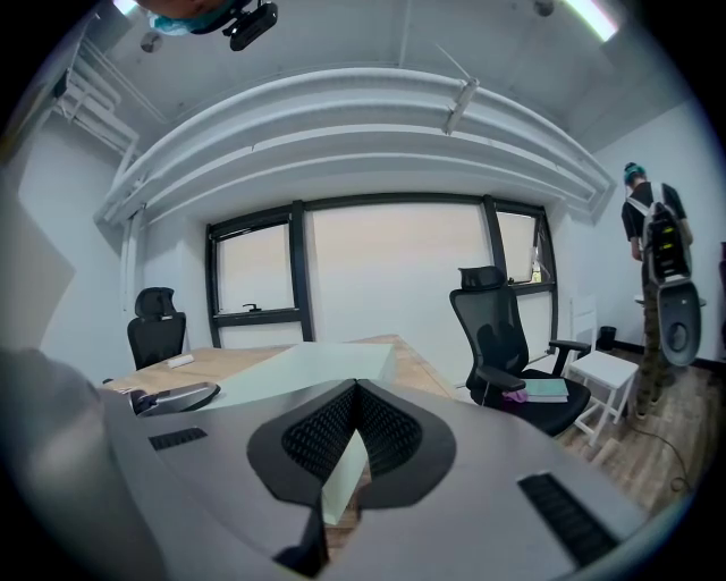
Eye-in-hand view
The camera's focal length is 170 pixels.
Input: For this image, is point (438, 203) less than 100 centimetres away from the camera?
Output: no
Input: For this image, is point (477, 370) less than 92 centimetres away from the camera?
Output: yes
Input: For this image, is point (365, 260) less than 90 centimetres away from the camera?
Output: no
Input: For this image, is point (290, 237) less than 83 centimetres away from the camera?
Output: no
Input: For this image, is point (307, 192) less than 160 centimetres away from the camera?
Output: yes
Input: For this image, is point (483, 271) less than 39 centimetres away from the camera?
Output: no
